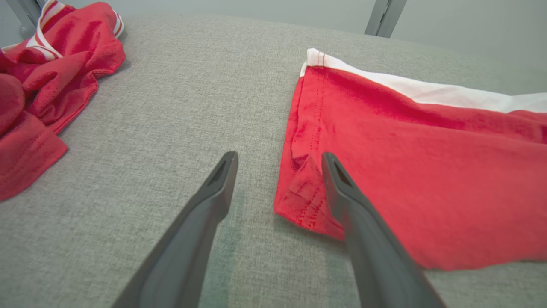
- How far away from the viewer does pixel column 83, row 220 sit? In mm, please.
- 110 millimeters
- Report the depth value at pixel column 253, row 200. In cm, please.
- 12.2 centimeters
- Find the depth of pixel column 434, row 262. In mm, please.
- 103 millimeters
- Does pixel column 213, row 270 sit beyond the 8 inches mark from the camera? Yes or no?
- no
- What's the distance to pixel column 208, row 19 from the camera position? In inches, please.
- 11.4 inches
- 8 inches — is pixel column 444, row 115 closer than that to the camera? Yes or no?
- yes
